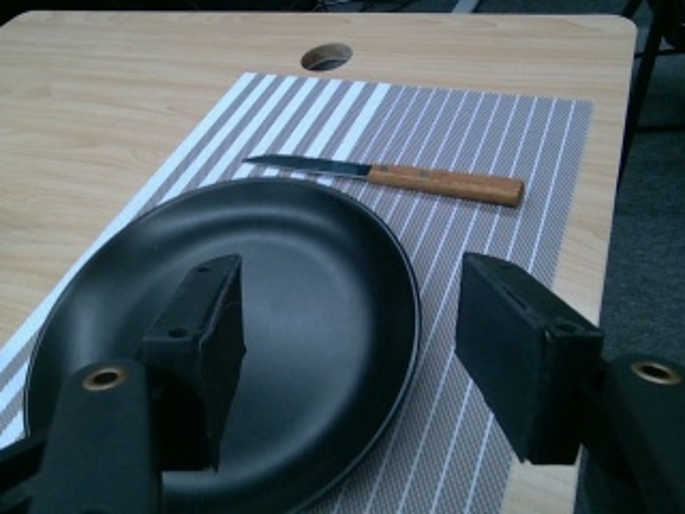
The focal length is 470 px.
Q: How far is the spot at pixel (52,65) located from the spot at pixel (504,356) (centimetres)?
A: I get 64.1 cm.
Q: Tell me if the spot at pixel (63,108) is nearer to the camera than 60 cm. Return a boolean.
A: true
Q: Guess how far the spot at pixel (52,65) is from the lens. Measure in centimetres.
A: It's roughly 53.7 cm from the lens.
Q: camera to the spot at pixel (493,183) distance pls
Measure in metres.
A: It's about 0.291 m away.
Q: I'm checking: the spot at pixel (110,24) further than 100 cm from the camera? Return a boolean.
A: false
